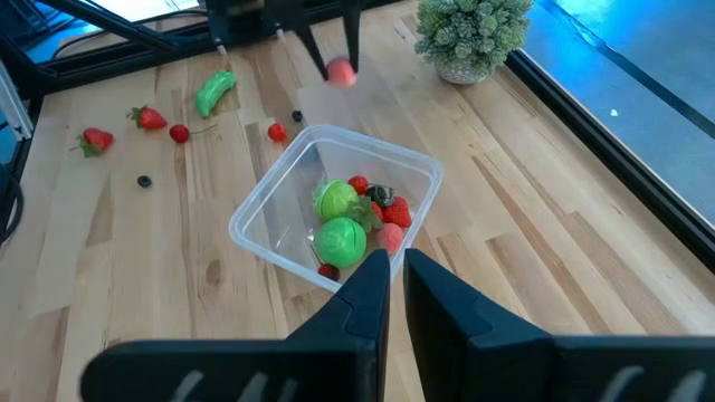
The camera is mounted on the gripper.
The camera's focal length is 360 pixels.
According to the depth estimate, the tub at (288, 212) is 17.3 inches from the camera.
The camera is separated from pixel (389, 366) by 13.2 inches.
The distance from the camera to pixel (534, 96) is 21.1 inches.
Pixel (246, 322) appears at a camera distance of 14.5 inches.
